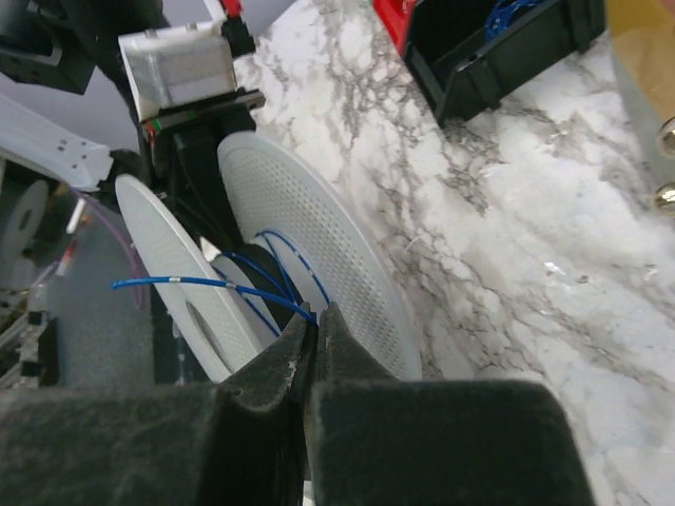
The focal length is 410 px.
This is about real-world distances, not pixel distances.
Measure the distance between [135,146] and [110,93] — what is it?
0.432 feet

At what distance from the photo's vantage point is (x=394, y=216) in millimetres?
452

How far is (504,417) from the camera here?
0.032 m

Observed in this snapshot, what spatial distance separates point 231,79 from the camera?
0.672 feet

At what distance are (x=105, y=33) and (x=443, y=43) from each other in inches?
13.94

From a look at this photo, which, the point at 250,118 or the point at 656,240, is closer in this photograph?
the point at 250,118

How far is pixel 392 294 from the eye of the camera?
0.175 m

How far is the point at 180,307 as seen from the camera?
0.252 metres

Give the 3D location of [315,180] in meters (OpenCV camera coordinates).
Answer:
(-0.011, -0.034, 0.185)

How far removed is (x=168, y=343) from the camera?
0.609 m

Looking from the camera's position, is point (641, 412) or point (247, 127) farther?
point (641, 412)

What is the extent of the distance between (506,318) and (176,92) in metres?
0.302

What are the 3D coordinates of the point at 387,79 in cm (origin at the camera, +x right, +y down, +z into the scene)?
(5.9, -22.4, 52.3)

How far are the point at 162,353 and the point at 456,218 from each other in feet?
1.525

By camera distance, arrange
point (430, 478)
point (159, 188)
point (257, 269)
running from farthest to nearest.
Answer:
point (159, 188), point (257, 269), point (430, 478)

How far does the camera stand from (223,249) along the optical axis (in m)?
0.308

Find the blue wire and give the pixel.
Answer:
[191, 280]

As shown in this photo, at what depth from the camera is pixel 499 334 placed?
0.352m
